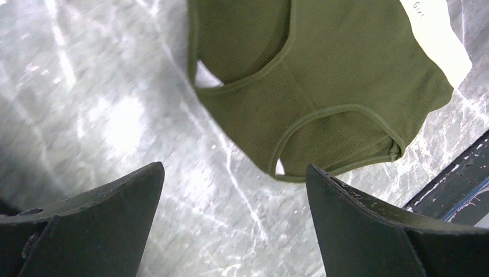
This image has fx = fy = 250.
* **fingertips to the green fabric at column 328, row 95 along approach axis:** 11.0 centimetres
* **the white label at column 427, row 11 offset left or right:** right 18.7 centimetres
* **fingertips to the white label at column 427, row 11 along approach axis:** 17.5 centimetres
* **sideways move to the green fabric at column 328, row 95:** right 8.9 centimetres
